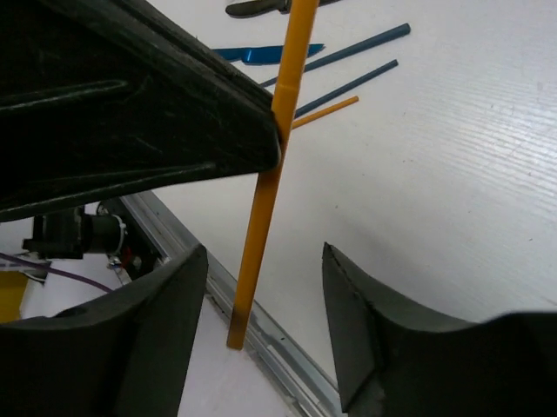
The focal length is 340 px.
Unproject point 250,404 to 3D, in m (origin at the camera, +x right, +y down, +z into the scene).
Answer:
(-0.030, 0.201, 0.356)

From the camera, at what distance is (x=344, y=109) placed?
32.3 centimetres

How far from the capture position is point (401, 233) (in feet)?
0.91

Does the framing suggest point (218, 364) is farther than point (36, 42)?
Yes

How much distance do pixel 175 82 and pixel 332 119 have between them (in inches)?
10.95

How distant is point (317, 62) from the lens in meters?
0.35

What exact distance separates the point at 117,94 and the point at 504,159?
253mm

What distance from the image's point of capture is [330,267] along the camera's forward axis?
12.8cm

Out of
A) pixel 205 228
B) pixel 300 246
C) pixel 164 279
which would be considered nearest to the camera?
pixel 164 279

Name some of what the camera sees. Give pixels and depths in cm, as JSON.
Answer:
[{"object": "blue knife", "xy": [261, 54], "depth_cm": 39.9}]

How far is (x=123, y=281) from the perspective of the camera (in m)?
0.56

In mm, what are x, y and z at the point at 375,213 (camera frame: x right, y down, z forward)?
(83, 0, 293)

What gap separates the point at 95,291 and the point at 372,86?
0.59 m

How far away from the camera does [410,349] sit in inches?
2.08

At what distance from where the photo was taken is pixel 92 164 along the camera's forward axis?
0.08 meters

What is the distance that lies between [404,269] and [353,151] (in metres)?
0.11

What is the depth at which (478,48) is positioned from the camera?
9.98 inches

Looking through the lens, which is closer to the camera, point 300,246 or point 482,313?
point 482,313
